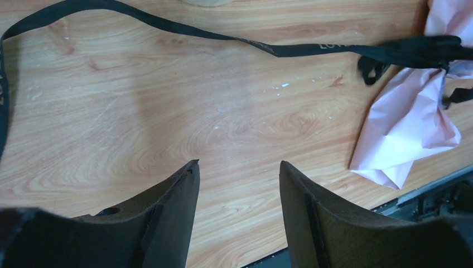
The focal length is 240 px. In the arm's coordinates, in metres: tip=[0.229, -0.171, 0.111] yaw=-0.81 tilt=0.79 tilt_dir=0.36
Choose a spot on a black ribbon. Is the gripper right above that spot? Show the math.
Black ribbon: pixel (421, 52)
Going straight down, the gripper lands at: (201, 136)
Offset right in the image: about 0.253 m
Offset up in the image: about 0.093 m
Image right, in the arm's axes = (cos(yaw), sin(yaw)) = (cos(-0.81), sin(-0.81)) = (0.689, -0.724)
Image up, in the arm's axes = (-sin(yaw), cos(yaw)) = (0.724, 0.689)
Move = offset right * image right + offset up * image up = 0.253 * (0.689, -0.724) + 0.093 * (0.724, 0.689) = (0.242, -0.119) m
Goal = tip + move = (0.229, -0.171) + (0.242, -0.119) = (0.471, -0.290) m
Distance to move = sqrt(0.242^2 + (-0.119)^2) = 0.270 m
Lined up (within 0.02 m)? 0.270 >= 0.02, so no
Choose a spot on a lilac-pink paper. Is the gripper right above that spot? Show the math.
Lilac-pink paper: pixel (409, 131)
Going straight down, the gripper lands at: (201, 136)
Offset right in the image: about 0.238 m
Offset up in the image: about 0.002 m
Image right, in the arm's axes = (cos(yaw), sin(yaw)) = (cos(-0.81), sin(-0.81)) = (0.689, -0.724)
Image up, in the arm's axes = (-sin(yaw), cos(yaw)) = (0.724, 0.689)
Move = offset right * image right + offset up * image up = 0.238 * (0.689, -0.724) + 0.002 * (0.724, 0.689) = (0.165, -0.171) m
Goal = tip + move = (0.229, -0.171) + (0.165, -0.171) = (0.394, -0.342) m
Distance to move = sqrt(0.165^2 + (-0.171)^2) = 0.238 m
Lined up (within 0.02 m)? 0.238 >= 0.02, so no
